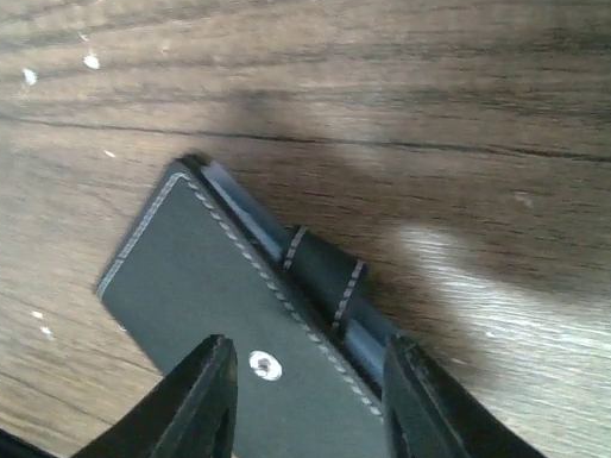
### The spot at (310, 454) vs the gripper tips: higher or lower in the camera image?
lower

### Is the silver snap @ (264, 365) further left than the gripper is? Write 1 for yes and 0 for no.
1

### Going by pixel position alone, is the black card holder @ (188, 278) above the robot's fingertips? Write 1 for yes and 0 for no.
1

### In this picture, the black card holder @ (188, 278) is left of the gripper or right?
left

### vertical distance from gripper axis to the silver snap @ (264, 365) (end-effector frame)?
down 0.7 in

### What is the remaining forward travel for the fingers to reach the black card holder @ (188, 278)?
~1.3 in

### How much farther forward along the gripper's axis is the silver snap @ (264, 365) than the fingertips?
~0.7 in

